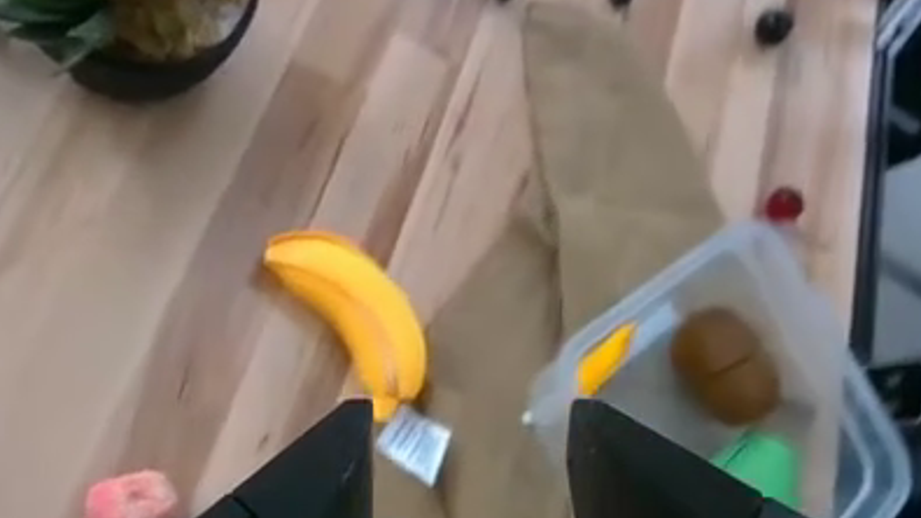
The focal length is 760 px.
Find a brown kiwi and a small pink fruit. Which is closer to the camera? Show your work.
Brown kiwi: pixel (723, 362), depth ~ 39.8 cm
Small pink fruit: pixel (127, 500), depth ~ 28.9 cm
Comparison: 28.9 < 39.8
Answer: small pink fruit
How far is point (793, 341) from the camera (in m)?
0.413
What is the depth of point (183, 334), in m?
0.335
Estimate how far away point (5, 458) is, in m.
0.295
